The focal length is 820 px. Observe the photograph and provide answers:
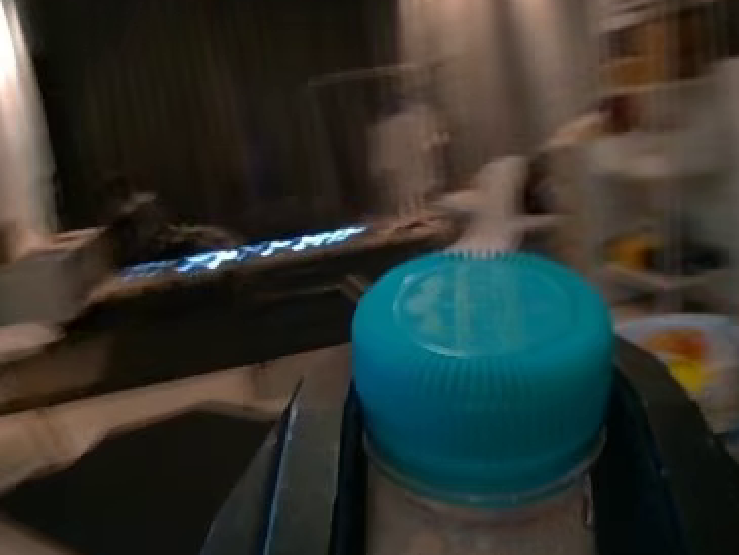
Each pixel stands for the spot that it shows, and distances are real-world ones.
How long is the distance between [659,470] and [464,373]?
0.020 meters

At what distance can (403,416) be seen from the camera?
0.079m

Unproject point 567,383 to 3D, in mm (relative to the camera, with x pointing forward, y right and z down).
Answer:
(77, 19, 10)

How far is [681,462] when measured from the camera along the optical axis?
0.247 ft

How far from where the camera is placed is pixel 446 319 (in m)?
0.083

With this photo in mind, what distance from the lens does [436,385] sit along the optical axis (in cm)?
7.7

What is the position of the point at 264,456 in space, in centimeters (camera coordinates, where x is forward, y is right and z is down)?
(8.0, -1.0, 1.7)

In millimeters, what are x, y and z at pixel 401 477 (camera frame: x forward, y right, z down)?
(83, 3, 20)

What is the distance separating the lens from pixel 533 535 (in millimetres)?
86

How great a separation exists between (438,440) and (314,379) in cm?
1.6

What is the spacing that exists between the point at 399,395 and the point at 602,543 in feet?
0.092

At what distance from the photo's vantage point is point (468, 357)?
0.253 ft

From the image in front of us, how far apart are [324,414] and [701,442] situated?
3.6 centimetres

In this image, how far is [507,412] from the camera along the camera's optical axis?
0.076m

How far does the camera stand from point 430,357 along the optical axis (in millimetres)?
78

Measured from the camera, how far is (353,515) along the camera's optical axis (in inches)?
3.12
